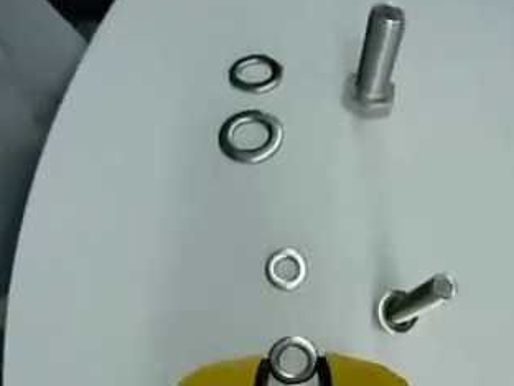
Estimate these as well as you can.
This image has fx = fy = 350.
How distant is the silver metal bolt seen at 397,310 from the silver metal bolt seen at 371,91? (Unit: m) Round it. 0.12
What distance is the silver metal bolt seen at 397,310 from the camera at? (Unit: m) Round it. 0.13
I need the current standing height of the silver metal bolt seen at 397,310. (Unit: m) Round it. 0.06
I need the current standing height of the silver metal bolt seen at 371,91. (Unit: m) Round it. 0.07
